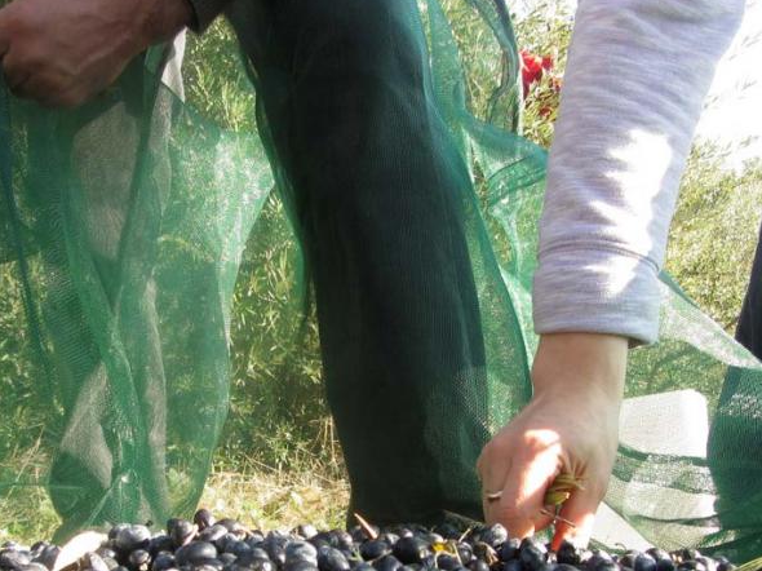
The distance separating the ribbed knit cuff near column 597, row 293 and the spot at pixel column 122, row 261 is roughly 40.8 centimetres.
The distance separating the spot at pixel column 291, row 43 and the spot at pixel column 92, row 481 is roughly 41.1 centimetres.
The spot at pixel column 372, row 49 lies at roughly 118.1 centimetres from the camera.
